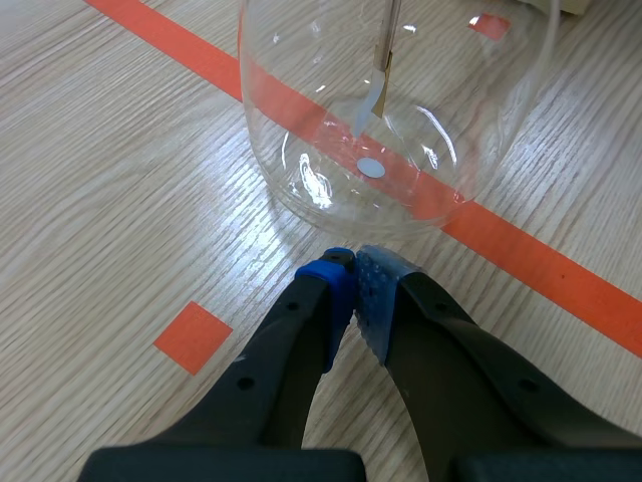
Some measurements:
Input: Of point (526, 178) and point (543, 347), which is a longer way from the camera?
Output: Point (526, 178)
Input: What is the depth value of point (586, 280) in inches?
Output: ~5.7 inches
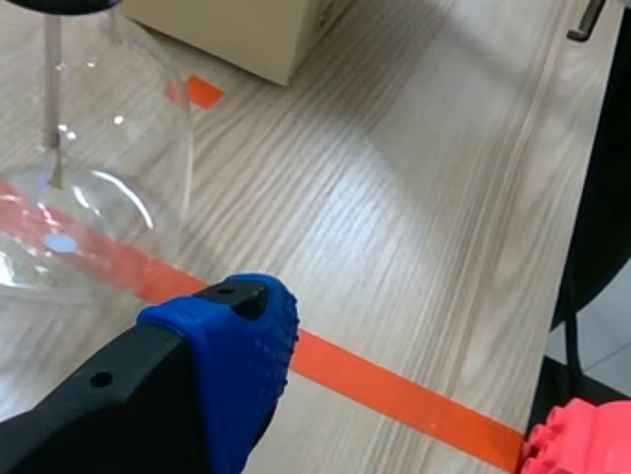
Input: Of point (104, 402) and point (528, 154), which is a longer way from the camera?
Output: Point (528, 154)
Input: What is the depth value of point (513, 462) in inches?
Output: ~11.0 inches
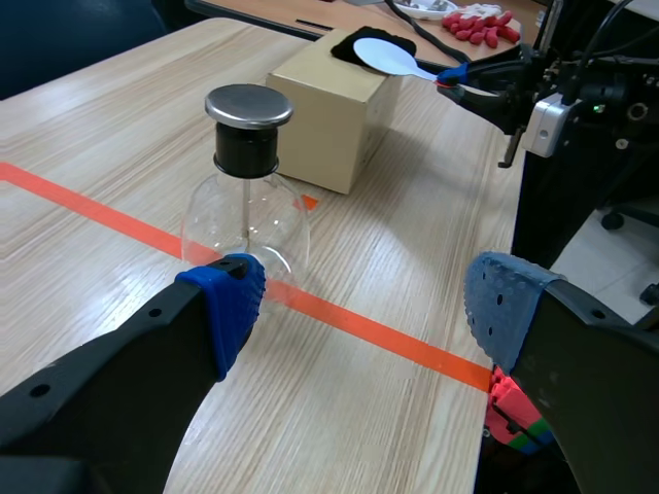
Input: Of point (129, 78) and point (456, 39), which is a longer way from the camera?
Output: Point (456, 39)
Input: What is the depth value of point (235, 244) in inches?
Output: ~10.3 inches
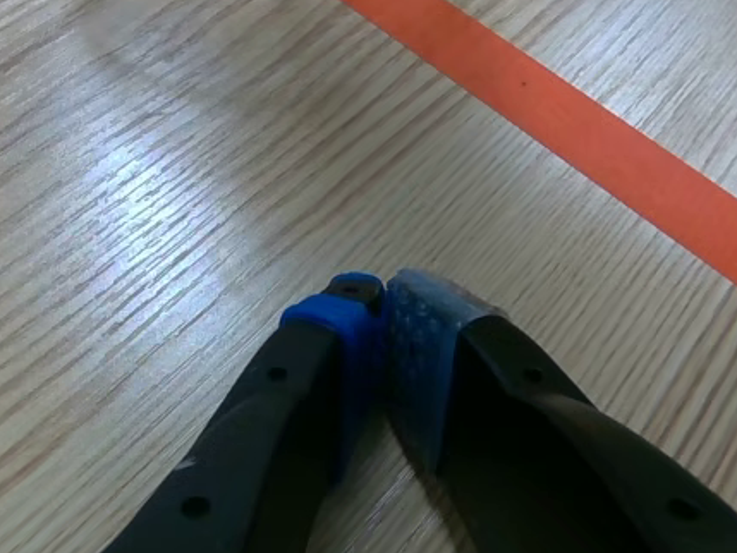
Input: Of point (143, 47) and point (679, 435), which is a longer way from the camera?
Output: Point (143, 47)
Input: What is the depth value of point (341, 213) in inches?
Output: ~5.5 inches
